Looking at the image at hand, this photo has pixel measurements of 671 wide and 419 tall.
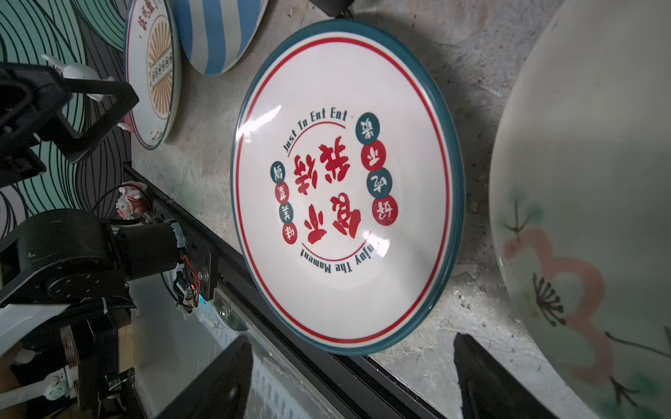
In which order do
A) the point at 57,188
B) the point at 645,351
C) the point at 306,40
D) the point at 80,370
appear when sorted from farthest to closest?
the point at 80,370, the point at 57,188, the point at 306,40, the point at 645,351

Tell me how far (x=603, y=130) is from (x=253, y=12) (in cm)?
25.3

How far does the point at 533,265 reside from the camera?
3.97 inches

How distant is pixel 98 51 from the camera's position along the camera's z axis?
482 mm

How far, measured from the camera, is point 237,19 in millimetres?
238

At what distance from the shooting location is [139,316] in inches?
22.91

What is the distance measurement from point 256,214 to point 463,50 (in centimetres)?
19.5

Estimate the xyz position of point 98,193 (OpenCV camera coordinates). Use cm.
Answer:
(-47.8, -3.1, 54.4)

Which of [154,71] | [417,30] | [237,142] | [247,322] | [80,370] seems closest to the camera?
[417,30]

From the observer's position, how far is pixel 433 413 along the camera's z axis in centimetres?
15.2

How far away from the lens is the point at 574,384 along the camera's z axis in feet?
0.30

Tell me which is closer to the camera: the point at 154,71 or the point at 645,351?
the point at 645,351

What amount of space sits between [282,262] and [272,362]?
0.10 metres

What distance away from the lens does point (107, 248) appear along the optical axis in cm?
29.5

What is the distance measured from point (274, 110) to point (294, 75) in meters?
0.03

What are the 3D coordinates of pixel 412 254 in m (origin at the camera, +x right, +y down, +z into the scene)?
(0.045, 0.024, 0.142)

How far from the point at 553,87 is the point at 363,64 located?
0.308 feet

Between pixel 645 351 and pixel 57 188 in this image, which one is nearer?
pixel 645 351

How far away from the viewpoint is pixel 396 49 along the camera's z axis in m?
0.12

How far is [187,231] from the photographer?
0.34 metres

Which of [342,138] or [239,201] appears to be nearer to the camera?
[342,138]

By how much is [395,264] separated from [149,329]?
59.5 cm

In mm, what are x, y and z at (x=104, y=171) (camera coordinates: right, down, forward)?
(-463, -73, 538)
